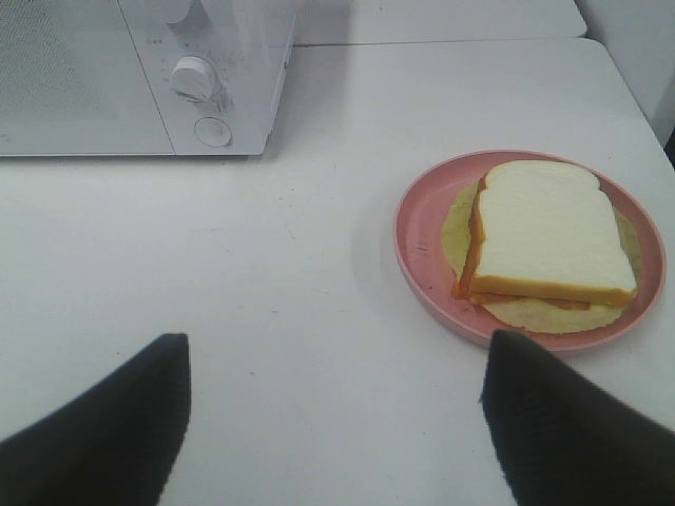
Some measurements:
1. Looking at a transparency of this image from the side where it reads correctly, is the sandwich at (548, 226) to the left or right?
right
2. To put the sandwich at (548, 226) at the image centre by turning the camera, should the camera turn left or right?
right
